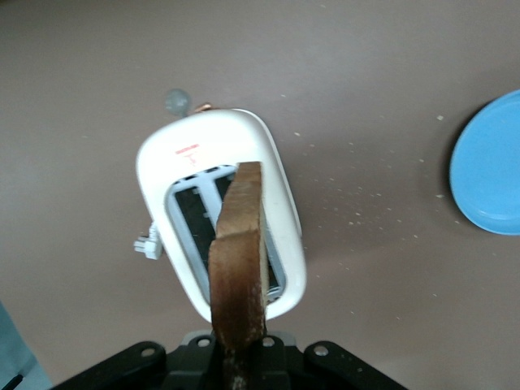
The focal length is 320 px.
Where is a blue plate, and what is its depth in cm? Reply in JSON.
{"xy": [484, 170], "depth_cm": 43.6}
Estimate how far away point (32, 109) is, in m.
0.440
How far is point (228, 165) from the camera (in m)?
0.294
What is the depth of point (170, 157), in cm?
28.8
